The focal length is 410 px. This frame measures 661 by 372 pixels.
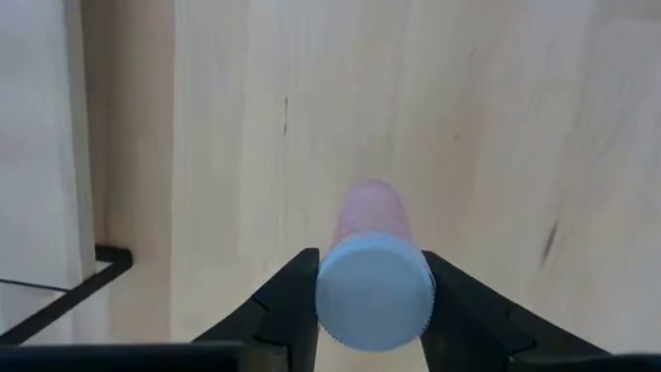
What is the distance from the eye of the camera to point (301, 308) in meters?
0.071

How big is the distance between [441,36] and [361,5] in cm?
4.8

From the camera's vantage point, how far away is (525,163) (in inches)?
9.06

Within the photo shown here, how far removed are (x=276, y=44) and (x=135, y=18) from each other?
0.302 ft

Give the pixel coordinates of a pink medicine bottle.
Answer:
(368, 279)

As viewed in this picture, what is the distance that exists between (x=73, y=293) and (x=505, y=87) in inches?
10.82

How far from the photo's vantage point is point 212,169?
0.265 meters

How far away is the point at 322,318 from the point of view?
0.254 ft

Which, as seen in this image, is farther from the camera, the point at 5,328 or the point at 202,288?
the point at 5,328

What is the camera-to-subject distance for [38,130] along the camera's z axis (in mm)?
231

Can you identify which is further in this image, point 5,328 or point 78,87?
point 5,328

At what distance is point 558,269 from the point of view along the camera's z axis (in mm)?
237

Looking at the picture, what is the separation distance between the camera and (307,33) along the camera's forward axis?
0.239 meters

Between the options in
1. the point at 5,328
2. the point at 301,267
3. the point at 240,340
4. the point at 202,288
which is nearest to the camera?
the point at 240,340

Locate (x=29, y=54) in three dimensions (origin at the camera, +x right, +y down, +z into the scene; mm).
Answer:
(-164, -71, 223)

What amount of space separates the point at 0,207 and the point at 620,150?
0.362 metres

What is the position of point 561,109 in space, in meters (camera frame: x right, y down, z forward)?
(0.127, -0.042, 0.222)

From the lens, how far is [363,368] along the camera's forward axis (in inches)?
10.66
